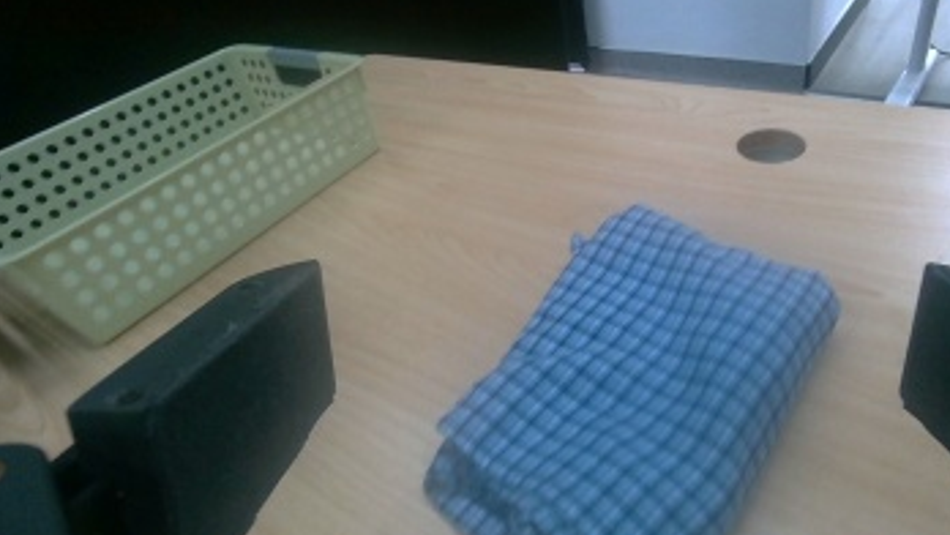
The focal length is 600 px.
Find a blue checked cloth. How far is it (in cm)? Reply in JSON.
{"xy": [612, 432], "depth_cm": 24.3}
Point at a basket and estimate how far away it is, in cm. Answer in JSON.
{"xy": [170, 203], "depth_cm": 40.0}
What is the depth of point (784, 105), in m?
0.494
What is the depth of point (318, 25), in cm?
101.2
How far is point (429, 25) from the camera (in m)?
1.254
